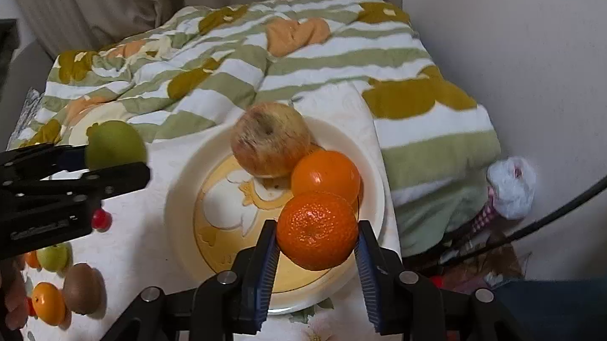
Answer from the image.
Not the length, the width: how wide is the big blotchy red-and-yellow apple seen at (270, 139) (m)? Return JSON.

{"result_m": 0.07}

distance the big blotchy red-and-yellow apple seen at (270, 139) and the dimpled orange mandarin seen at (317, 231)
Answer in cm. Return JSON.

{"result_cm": 13}

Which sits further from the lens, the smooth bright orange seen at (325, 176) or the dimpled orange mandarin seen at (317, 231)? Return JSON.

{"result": "smooth bright orange"}

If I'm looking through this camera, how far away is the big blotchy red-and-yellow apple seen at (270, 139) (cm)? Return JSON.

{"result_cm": 21}

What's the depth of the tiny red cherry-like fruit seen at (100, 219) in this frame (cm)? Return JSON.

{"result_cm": 23}

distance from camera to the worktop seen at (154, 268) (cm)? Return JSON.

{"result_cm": 21}

